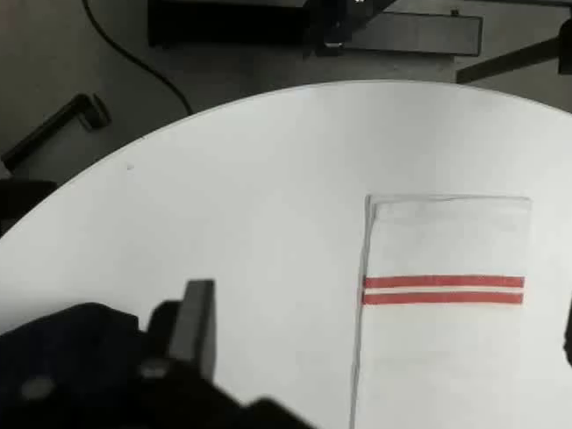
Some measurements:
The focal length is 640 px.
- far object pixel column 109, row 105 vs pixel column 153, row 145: pixel column 109, row 105
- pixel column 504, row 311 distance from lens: 23.5 inches
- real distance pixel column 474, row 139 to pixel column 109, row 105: 42.1 inches
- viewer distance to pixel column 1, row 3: 55.8 inches
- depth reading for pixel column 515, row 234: 23.4 inches
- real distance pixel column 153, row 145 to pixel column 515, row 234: 13.3 inches
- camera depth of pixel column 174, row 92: 58.0 inches
